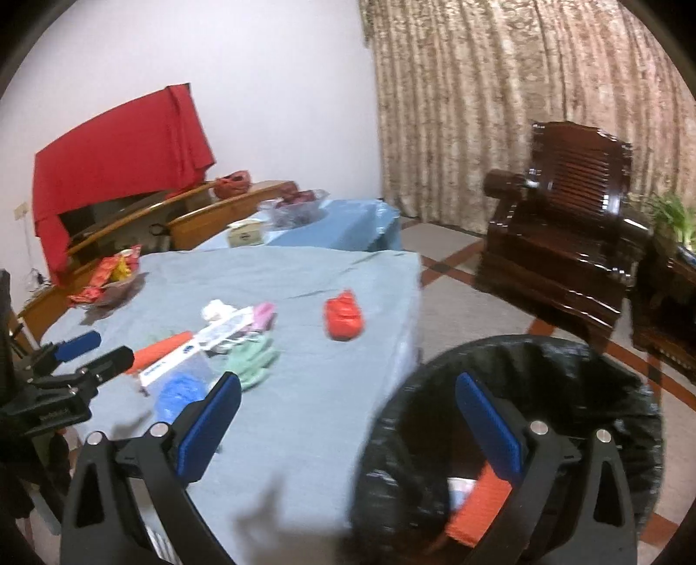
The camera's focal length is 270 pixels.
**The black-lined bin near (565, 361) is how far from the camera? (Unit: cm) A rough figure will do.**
Its depth is about 25 cm.

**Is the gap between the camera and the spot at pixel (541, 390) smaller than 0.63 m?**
Yep

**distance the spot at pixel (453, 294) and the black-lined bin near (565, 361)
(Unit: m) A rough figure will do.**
~1.10 m

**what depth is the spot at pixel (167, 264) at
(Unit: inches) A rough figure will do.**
Roughly 31 in.

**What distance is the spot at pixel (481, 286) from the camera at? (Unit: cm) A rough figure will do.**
I'd say 130 cm.

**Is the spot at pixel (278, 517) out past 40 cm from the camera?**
Nope

